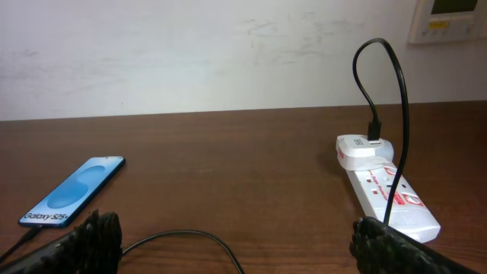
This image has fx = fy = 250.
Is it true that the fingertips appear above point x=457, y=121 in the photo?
Nope.
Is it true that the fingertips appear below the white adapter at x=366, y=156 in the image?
Yep.
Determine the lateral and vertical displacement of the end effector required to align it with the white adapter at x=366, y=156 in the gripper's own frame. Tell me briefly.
Go 16.9cm right and 9.3cm down.
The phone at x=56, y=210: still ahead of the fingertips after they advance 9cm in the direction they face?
Yep
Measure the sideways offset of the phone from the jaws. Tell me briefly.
26.2cm left, roughly.
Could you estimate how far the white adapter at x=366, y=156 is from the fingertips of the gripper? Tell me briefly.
I estimate 29.5cm.
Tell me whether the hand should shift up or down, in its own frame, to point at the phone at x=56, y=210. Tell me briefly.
It's down in the gripper's frame.
